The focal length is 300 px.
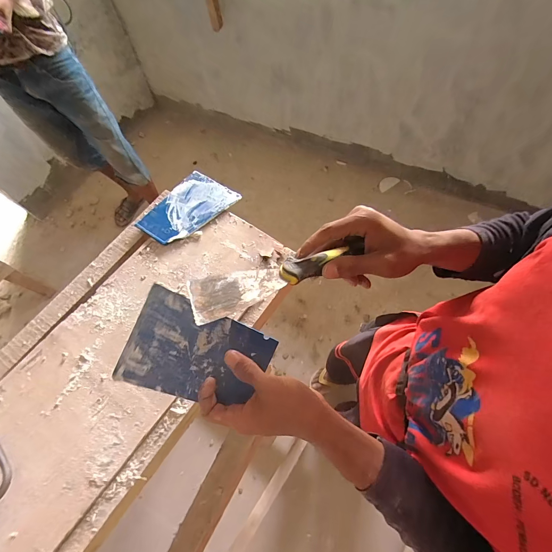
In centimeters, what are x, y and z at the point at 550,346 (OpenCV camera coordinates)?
(19.2, 5.0, 20.7)

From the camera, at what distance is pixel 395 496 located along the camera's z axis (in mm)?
288

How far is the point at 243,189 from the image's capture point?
1.76 meters

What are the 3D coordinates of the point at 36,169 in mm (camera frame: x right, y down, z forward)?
(-1367, -607, 1696)

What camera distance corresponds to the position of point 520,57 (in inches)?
40.97

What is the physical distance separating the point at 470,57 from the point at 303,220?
0.95 meters

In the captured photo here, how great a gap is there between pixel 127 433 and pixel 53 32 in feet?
4.32

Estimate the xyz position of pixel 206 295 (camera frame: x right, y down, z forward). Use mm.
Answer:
(-66, 18, 280)

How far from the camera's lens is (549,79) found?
1094mm

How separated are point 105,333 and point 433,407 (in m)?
0.42

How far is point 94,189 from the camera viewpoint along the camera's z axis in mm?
1901

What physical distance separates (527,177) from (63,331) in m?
1.95

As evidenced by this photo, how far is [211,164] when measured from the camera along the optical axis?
2.01 meters

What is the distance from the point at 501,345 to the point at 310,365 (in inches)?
45.12

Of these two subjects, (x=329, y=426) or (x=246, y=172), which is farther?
(x=246, y=172)

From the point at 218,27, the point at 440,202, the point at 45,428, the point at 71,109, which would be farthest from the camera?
the point at 440,202

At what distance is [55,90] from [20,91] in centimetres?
12.3

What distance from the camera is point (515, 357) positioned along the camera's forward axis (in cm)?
23.1

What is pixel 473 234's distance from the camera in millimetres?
343

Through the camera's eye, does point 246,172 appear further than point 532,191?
Yes

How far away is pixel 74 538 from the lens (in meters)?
0.32

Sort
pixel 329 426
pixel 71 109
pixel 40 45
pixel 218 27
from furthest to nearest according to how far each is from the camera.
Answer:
pixel 218 27 → pixel 71 109 → pixel 40 45 → pixel 329 426

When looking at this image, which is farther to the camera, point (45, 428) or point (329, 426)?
point (45, 428)
